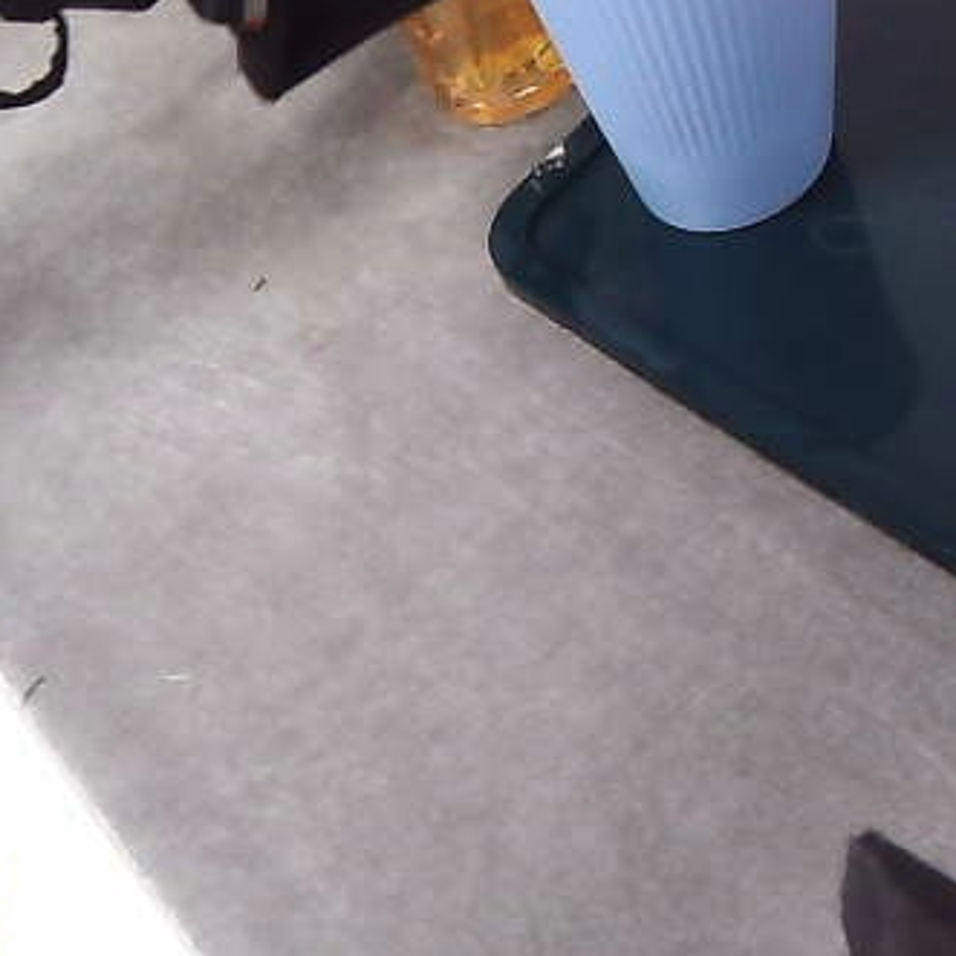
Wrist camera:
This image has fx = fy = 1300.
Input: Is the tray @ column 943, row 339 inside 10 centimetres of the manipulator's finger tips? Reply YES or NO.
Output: NO
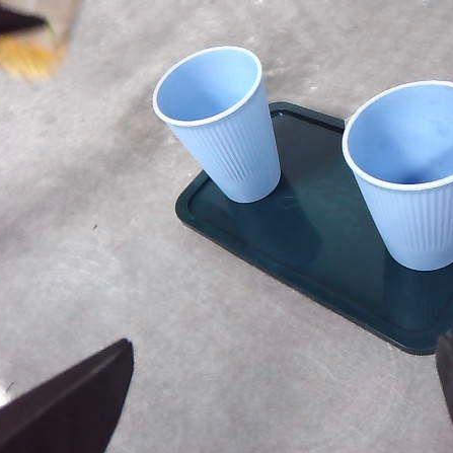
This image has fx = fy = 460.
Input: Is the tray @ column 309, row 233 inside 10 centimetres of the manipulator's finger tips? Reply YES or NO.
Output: NO
